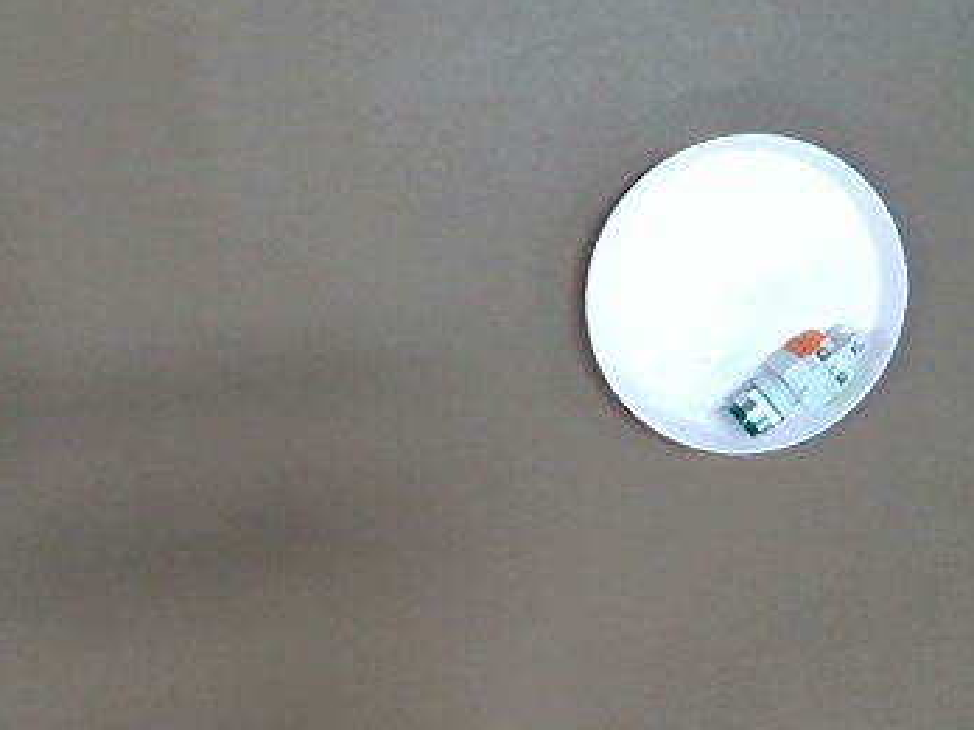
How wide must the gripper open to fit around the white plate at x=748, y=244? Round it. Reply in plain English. Maybe 0.18m.
